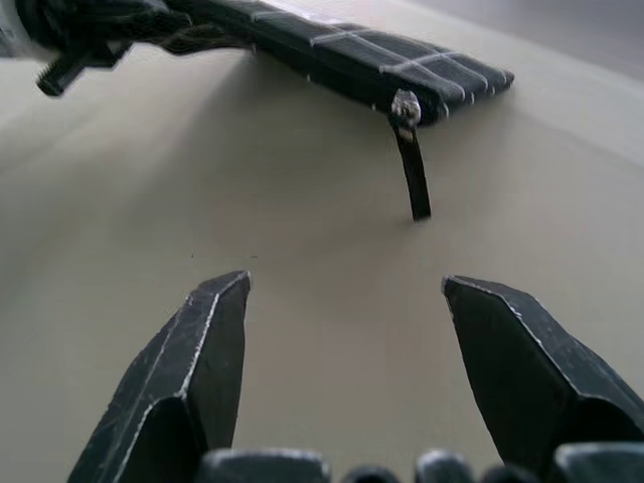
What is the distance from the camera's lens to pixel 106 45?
0.259m

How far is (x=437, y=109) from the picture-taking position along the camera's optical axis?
0.596 ft

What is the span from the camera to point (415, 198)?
199mm

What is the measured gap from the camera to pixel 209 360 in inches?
2.64

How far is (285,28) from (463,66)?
0.339ft

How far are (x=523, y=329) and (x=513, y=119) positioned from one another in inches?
8.00

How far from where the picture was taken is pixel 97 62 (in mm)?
261

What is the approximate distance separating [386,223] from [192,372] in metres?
0.156

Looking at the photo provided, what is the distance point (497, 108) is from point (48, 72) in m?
0.278

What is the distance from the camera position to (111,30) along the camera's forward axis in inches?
9.92

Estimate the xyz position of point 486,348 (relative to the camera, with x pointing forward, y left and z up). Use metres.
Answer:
(0.080, -0.035, -0.022)

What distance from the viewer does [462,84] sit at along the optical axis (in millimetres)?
202

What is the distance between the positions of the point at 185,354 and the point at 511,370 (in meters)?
0.057

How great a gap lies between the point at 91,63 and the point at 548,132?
0.288 m

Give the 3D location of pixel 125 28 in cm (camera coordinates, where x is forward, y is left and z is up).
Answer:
(25.3, 12.3, 13.8)

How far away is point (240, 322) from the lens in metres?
0.088

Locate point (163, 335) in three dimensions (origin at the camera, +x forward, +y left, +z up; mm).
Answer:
(68, 26, -16)

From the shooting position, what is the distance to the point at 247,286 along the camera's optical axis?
0.094m
